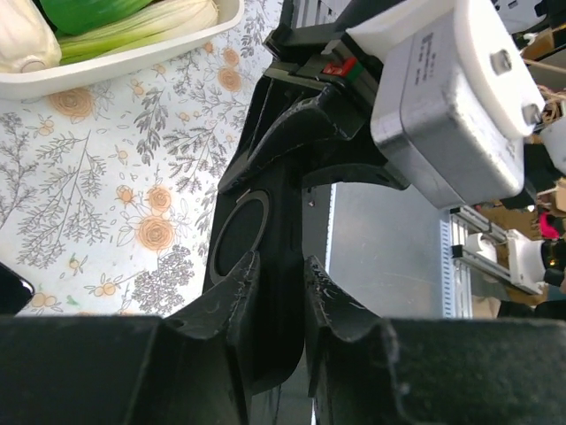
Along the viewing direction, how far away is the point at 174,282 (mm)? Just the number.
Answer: 400
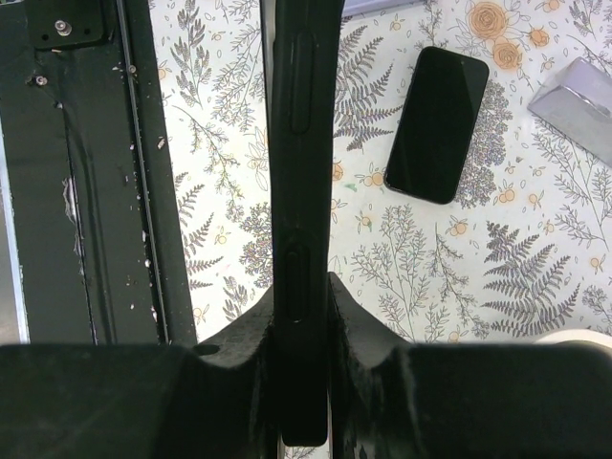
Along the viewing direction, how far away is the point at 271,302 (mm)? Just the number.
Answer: 107
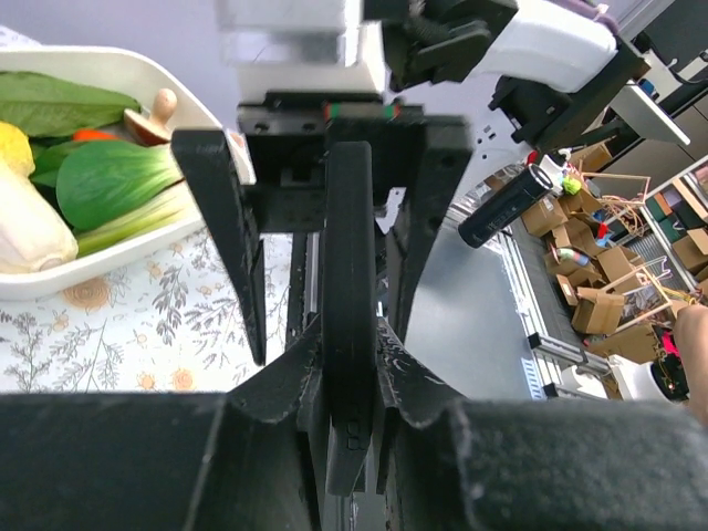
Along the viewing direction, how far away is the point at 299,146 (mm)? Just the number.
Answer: 200
